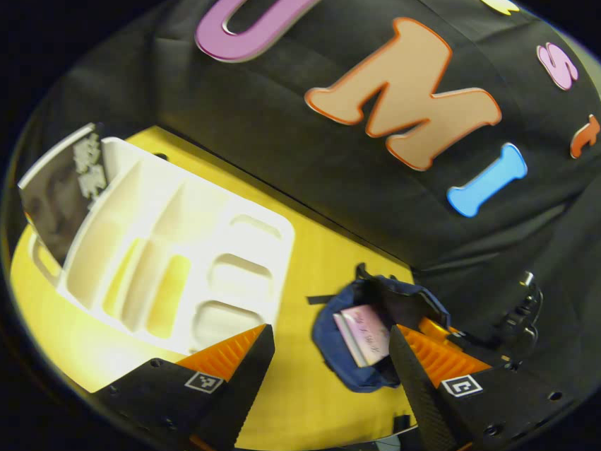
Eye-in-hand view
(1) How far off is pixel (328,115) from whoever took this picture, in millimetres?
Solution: Around 403 millimetres
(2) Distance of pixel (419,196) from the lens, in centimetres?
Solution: Around 54.6 centimetres
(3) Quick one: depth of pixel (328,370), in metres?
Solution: Around 0.414 metres
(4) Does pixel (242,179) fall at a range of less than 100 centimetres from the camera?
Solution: Yes
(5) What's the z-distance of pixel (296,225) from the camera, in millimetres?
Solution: Around 674 millimetres
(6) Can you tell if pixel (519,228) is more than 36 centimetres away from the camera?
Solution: Yes
